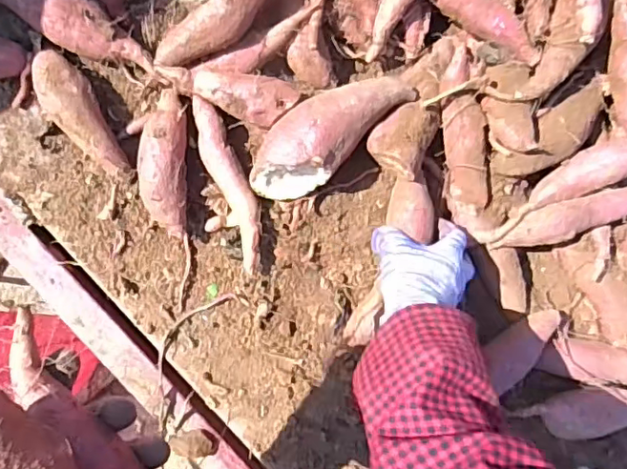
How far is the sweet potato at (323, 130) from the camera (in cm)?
55.8
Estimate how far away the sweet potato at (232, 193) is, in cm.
56.9
